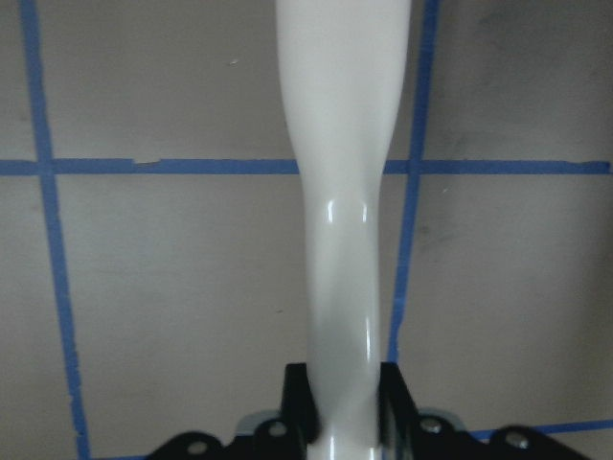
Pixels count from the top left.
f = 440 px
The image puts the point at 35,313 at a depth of 31.0 cm.
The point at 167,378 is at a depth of 33.9 cm.
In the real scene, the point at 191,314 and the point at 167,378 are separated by 5.7 cm, point to point.
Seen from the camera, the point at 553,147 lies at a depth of 32.2 cm.
